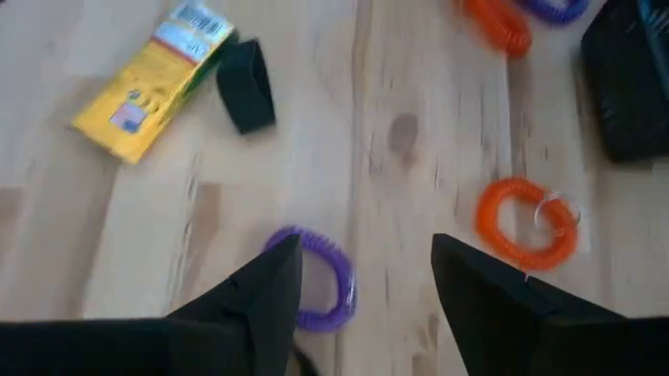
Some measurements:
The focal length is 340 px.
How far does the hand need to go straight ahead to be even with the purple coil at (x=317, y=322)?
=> ~0.037 meters
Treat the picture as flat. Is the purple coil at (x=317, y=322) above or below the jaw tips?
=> Below
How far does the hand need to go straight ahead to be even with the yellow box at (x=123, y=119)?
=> ~0.074 meters
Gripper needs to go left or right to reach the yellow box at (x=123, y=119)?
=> Left
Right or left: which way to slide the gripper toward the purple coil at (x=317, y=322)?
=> Left
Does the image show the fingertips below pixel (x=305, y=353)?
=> No
